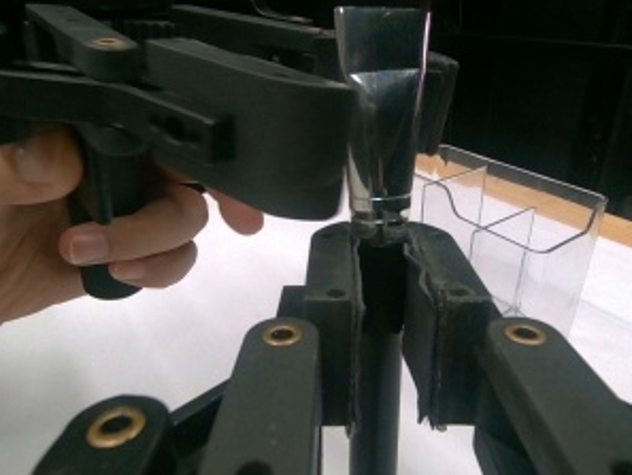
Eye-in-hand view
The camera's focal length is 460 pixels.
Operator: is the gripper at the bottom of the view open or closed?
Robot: mostly closed, around a dark handle
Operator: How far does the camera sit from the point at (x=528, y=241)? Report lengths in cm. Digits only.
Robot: 28.9
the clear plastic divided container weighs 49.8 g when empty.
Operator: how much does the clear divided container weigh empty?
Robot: 49.8 g
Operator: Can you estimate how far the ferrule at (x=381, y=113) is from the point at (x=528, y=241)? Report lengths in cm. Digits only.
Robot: 24.7
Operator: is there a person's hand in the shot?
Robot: yes, a hand is visible on the left side.
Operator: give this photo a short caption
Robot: two black grippers at a shiny metal-topped tool
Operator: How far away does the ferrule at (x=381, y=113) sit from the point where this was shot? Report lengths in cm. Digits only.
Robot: 7.7
